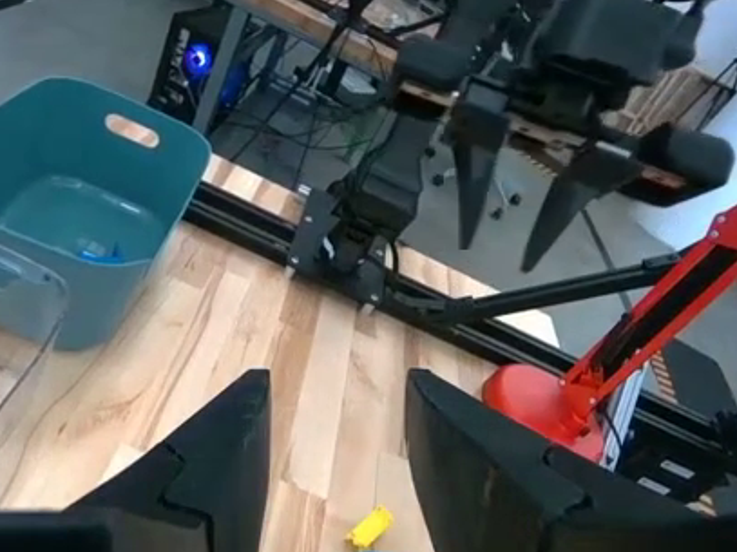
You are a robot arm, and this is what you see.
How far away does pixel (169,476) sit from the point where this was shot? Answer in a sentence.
Pixel (169,476) sits about 2.5 inches away.
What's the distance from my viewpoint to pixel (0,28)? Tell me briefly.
Maybe 98.2 inches.
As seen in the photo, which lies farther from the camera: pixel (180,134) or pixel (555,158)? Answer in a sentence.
Pixel (180,134) is farther.
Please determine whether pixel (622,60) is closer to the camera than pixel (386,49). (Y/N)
Y
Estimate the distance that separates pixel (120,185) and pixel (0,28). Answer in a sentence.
My estimate is 100.4 inches.
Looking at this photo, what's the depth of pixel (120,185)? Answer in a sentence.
That's 24.9 inches.
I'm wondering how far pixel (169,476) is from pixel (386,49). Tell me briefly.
Straight line: 72.5 inches.
